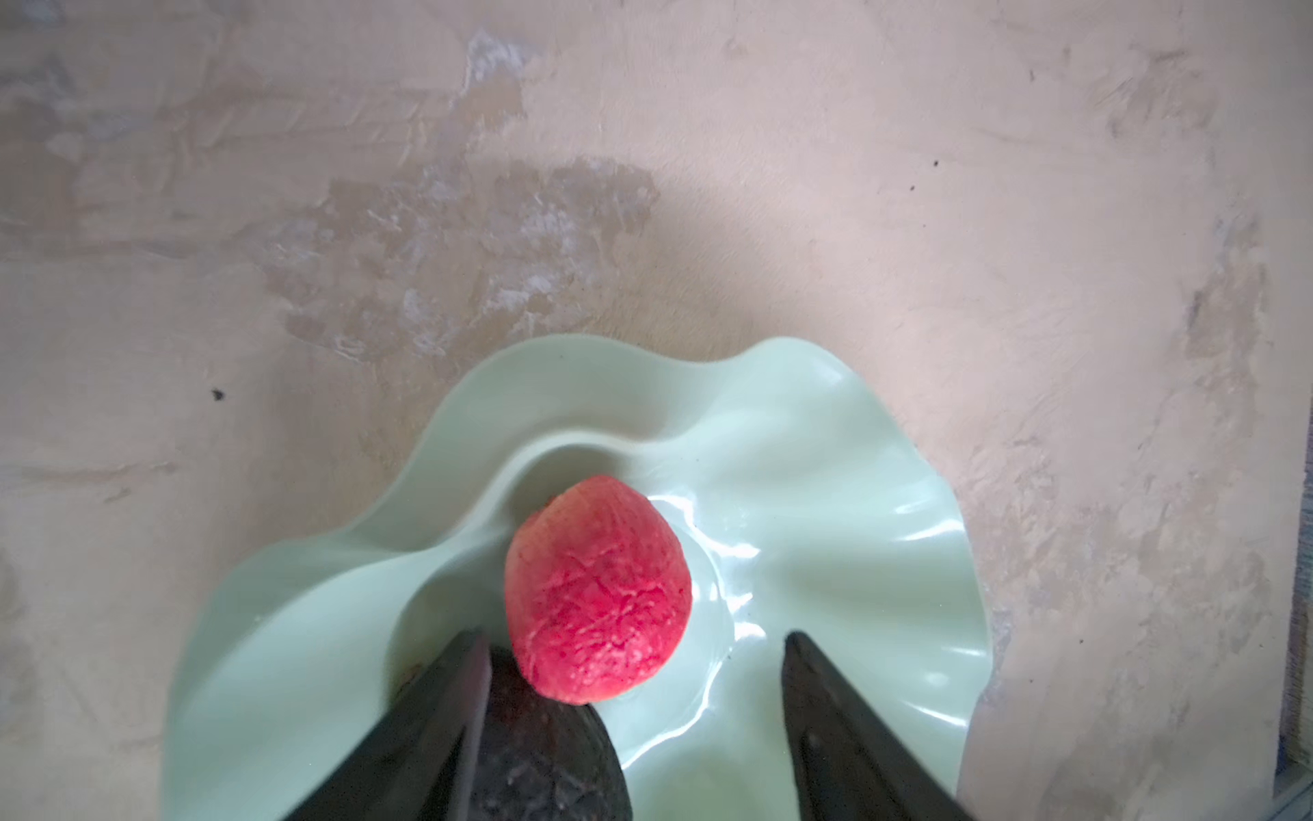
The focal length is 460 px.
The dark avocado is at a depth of 125 mm.
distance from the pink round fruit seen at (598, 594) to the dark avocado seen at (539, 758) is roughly 48 mm
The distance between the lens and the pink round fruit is 118 mm.
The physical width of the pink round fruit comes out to 50 mm.
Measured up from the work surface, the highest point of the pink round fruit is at 58 mm.
